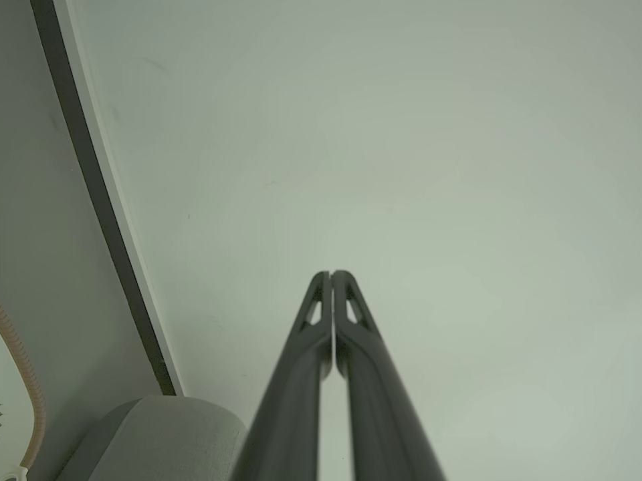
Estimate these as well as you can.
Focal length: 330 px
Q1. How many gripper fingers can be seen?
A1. Two

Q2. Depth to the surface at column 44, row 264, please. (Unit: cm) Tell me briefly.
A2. Approximately 54.8 cm.

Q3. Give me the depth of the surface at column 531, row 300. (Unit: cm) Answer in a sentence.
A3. I'd say 72.5 cm.

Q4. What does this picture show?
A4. A dark grey two-fingered gripper points at a plain, pale surface, with a dark strip along its left edge, a rounded grey object at the lower left and part of a white object with a tan ribbed edge beside it.

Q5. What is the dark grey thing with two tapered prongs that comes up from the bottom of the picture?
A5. A robot gripper

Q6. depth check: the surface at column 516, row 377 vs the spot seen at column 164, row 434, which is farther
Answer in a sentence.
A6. The surface at column 516, row 377 is farther.

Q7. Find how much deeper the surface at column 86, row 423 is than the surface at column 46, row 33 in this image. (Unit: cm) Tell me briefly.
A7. Estimated 9.7 cm.

